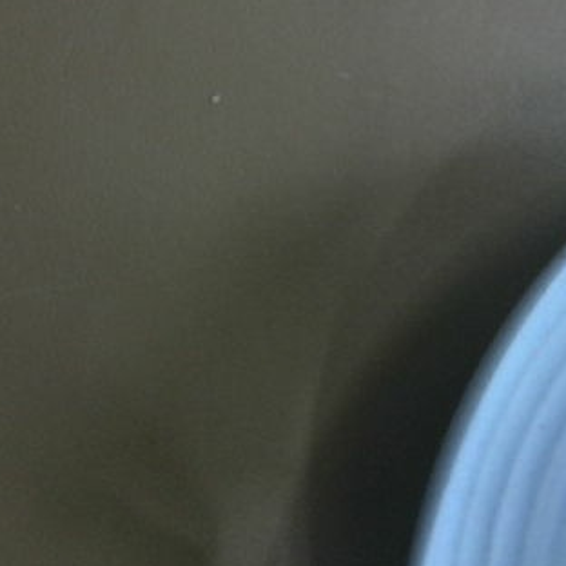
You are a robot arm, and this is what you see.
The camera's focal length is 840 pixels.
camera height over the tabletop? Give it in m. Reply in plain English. It's 0.160 m up.
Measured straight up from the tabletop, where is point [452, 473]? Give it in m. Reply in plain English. It's 0.016 m up.
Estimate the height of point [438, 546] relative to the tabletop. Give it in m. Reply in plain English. Its height is 0.015 m.
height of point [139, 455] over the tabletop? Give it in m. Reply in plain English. It's 0.000 m up.
